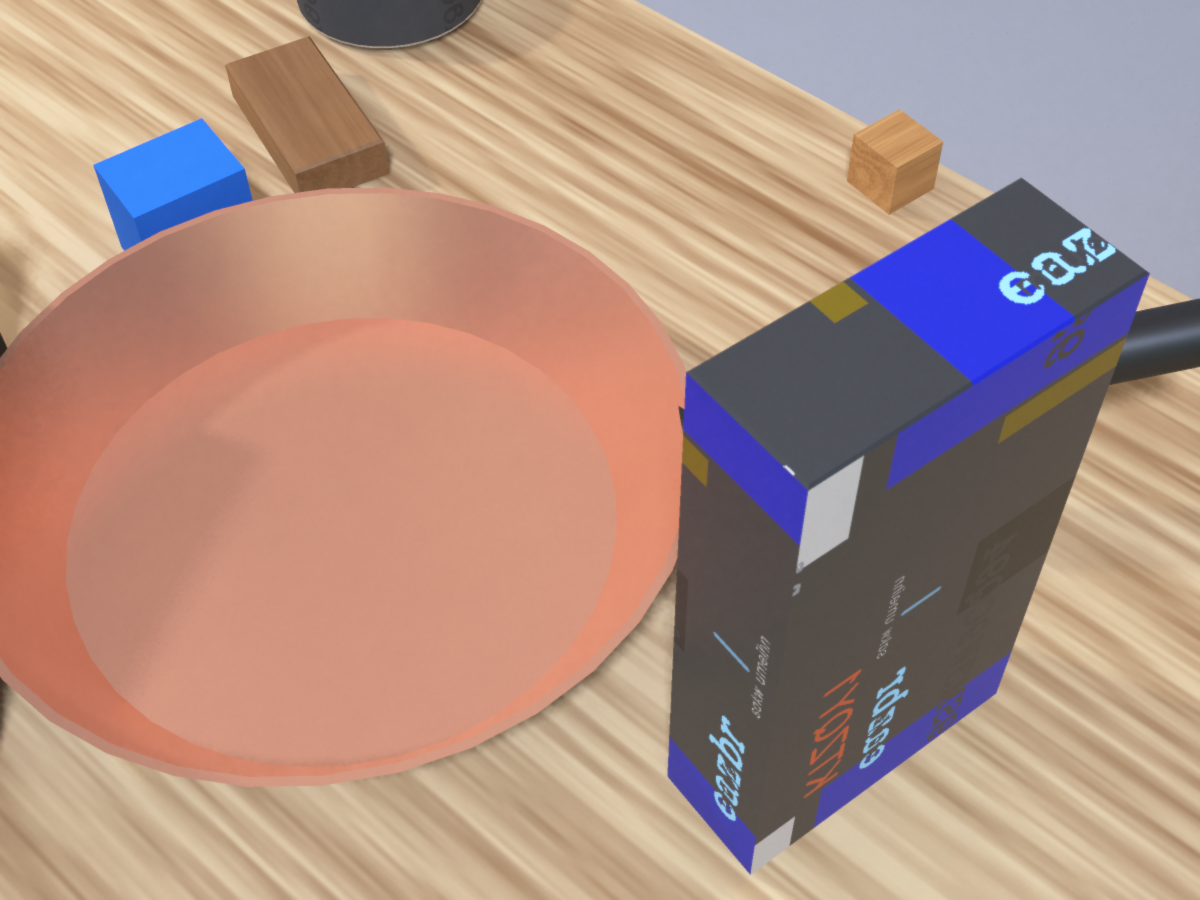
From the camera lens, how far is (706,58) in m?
0.701

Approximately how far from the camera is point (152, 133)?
0.674 metres

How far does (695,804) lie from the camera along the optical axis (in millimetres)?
478

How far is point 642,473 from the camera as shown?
0.536m

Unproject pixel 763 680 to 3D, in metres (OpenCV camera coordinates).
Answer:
(0.040, 0.056, 0.387)

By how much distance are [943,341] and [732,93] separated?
36.7 centimetres

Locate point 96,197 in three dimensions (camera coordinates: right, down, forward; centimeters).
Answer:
(-20.4, -10.3, 65.0)

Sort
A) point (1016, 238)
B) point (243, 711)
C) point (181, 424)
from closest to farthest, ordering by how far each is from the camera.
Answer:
point (1016, 238), point (243, 711), point (181, 424)

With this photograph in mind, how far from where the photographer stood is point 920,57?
1757 millimetres

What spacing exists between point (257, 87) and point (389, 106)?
56mm

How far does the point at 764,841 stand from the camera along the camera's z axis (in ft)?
1.491

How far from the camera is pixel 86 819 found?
1.580ft

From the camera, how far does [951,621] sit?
429 millimetres

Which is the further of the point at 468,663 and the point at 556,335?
the point at 556,335

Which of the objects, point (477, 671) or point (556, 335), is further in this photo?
point (556, 335)

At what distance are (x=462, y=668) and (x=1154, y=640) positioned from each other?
22.2 cm

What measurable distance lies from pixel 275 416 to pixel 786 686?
25.7 cm

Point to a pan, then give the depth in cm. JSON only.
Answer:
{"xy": [344, 484], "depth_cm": 55.4}
